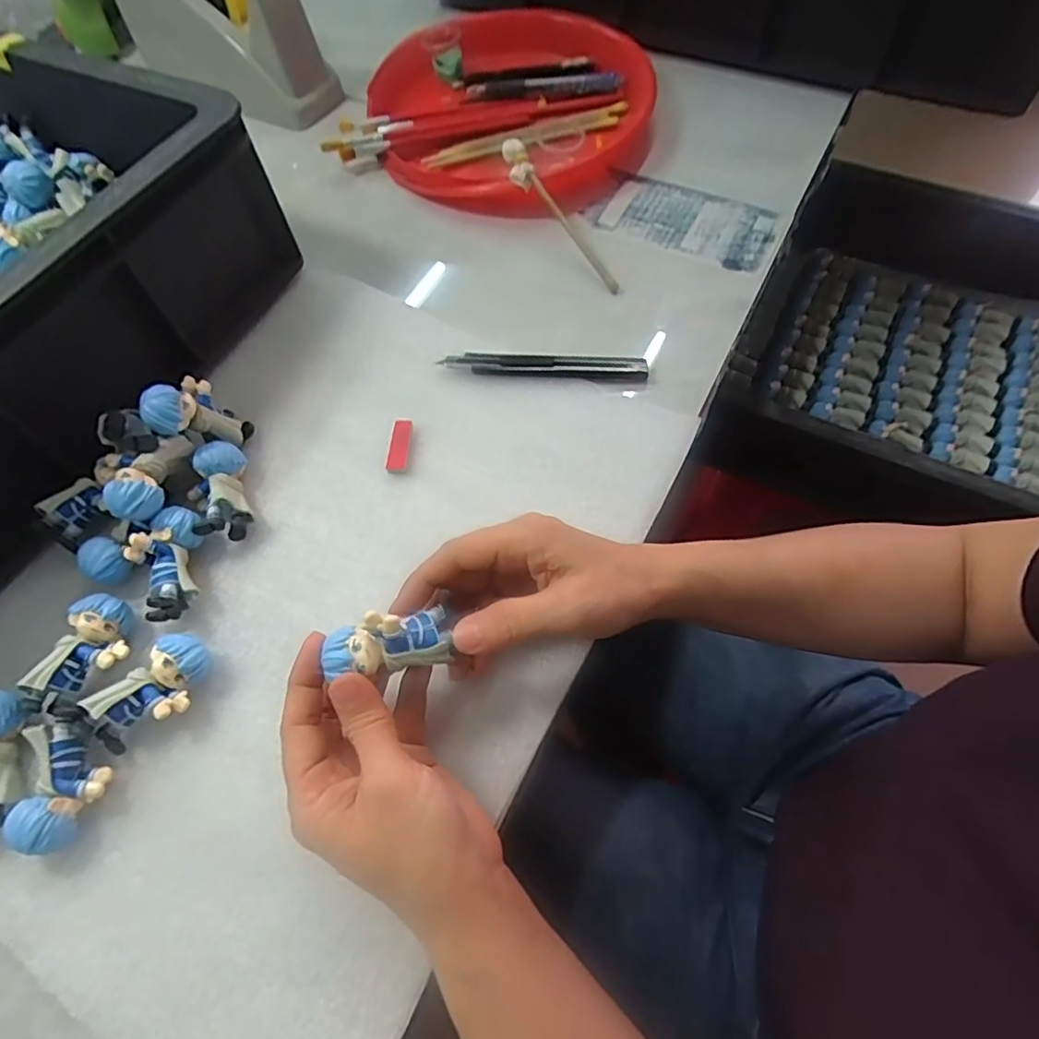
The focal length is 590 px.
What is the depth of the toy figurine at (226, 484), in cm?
35.4
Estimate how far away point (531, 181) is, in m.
0.432
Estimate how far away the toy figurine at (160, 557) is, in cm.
33.1
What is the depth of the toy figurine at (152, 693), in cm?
29.8
